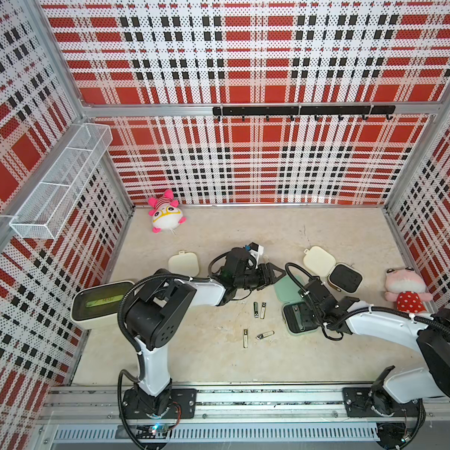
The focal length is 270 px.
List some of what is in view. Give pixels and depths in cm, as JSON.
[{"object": "white wire mesh shelf", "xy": [44, 213], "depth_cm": 69.8}, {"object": "aluminium base rail", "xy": [247, 416], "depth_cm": 74.2}, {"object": "pink white owl plush", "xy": [166, 213], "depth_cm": 110.4}, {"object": "pink frog plush red dress", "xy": [405, 287], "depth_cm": 91.9}, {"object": "silver clipper", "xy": [263, 335], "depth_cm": 86.5}]
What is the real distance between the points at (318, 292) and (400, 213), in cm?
73.8
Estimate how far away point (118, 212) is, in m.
1.205
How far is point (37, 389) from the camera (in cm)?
73.3
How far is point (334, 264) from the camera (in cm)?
102.2
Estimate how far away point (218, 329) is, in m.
0.889
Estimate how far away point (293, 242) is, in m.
1.119
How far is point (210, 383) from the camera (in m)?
0.802
